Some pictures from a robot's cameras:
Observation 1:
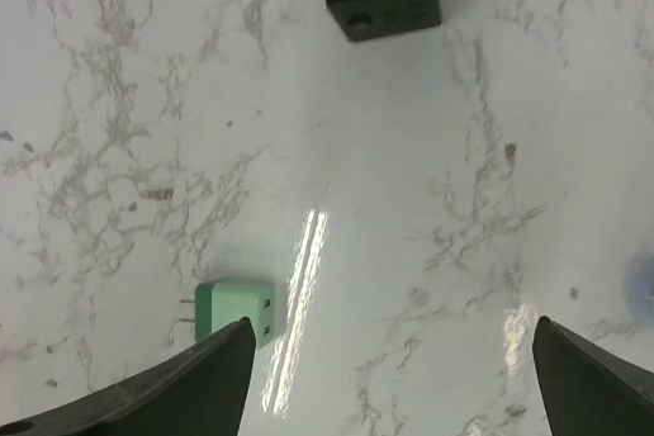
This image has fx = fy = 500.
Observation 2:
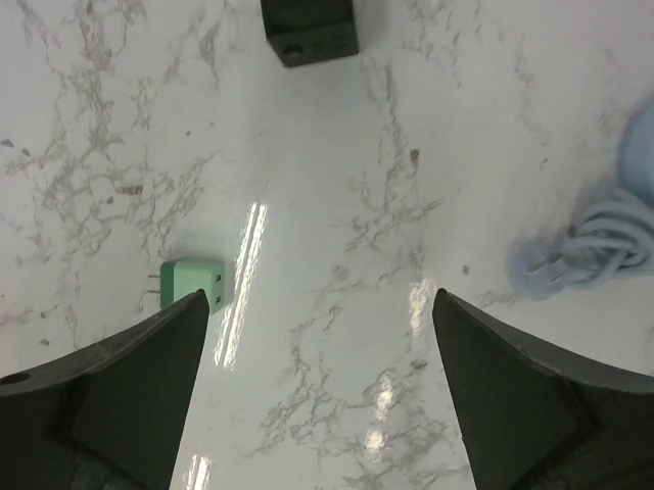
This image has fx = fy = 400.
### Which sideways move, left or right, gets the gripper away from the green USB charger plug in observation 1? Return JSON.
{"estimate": "right"}

